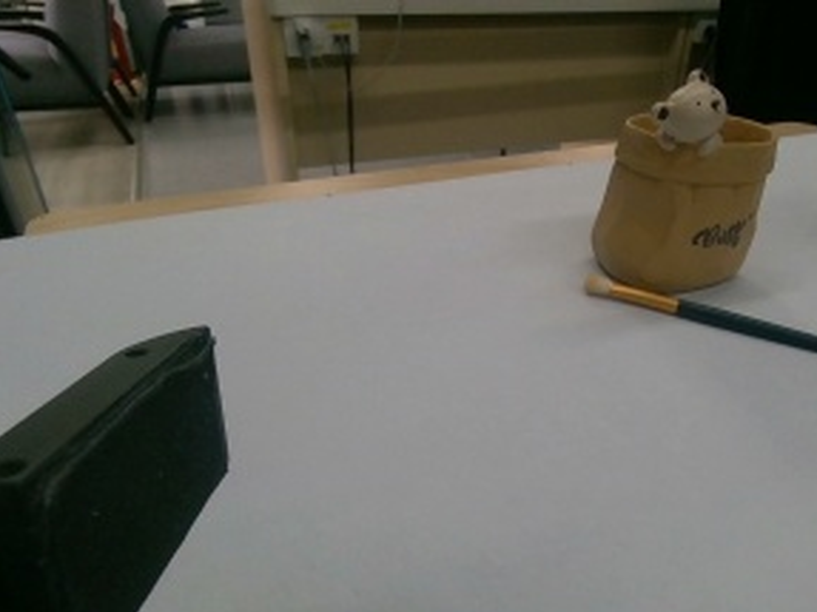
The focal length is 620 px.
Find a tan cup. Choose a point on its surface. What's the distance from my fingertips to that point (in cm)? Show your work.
Where the fingertips would meet: pixel (517, 352), depth ≈ 11.2 cm
Tan cup: pixel (676, 223), depth ≈ 29.9 cm
Forward = object depth - fingertip depth = 29.9 - 11.2 = 18.7 cm
Right of the fingertips ≈ 9.3 cm
Down from the fingertips ≈ -5.9 cm
Straight-line distance = √(forward² + right² + down²) = √(18.7² + 9.3² + (-5.9)²) = 21.7 cm
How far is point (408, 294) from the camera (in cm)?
31.5
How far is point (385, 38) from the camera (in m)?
1.511
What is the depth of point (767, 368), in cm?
26.8
